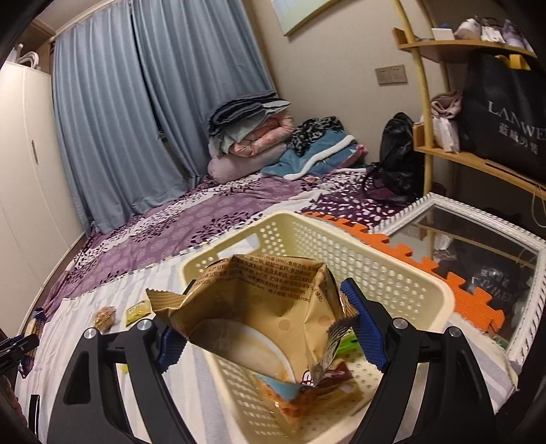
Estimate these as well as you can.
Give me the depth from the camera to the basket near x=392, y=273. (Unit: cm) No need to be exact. about 19 centimeters
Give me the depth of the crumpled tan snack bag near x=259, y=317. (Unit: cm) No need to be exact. about 9 centimeters
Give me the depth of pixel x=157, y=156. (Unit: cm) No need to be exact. about 132 centimeters
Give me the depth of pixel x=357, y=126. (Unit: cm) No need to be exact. about 103 centimeters
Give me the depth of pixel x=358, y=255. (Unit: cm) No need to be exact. about 22 centimeters
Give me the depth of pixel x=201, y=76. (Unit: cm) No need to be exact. about 131 centimeters
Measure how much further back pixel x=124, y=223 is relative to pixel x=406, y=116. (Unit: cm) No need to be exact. about 72 centimeters
